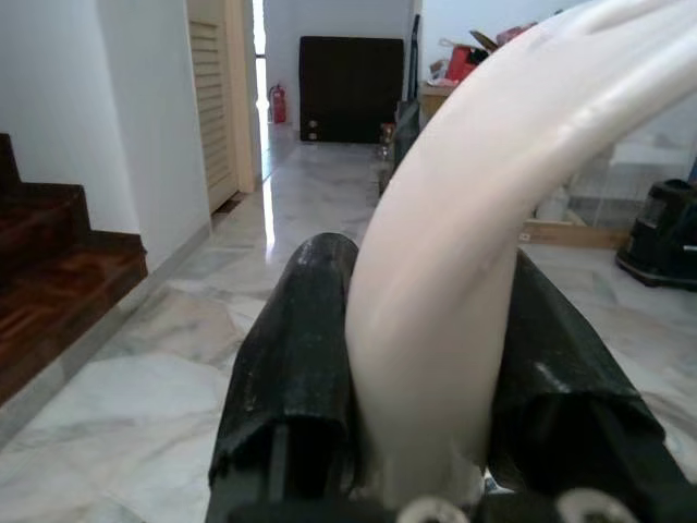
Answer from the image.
Range to the spot at pixel [379, 489]?
a) 9.0 cm
b) 6.3 cm
=> b) 6.3 cm
Give the depth of the spot at pixel [368, 384] relative to the camera.
a) 3.4 cm
b) 1.1 cm
c) 2.0 cm
d) 5.9 cm
=> d) 5.9 cm
Say the depth of the spot at pixel [675, 86].
a) 3.6 cm
b) 11.3 cm
c) 6.4 cm
d) 2.1 cm
=> c) 6.4 cm
If I drew a straight line from the spot at pixel [66, 499] to the spot at pixel [75, 441], how long would it be?
a) 27.0 cm
b) 6.5 cm
c) 13.3 cm
d) 3.2 cm
=> c) 13.3 cm
Does the spot at pixel [75, 441] appear closer to the camera than the spot at pixel [613, 363] in this picture?
a) Yes
b) No
=> b) No
Please report the distance between the lens and the spot at pixel [362, 432].
a) 6.2 cm
b) 1.6 cm
c) 3.2 cm
d) 12.0 cm
=> a) 6.2 cm
I'd like the distance from the camera to the spot at pixel [66, 499].
a) 60.0 cm
b) 85.0 cm
c) 42.4 cm
d) 29.9 cm
=> b) 85.0 cm
How far is the spot at pixel [675, 86] to the spot at pixel [613, 363]?
a) 4.1 cm
b) 7.7 cm
=> a) 4.1 cm
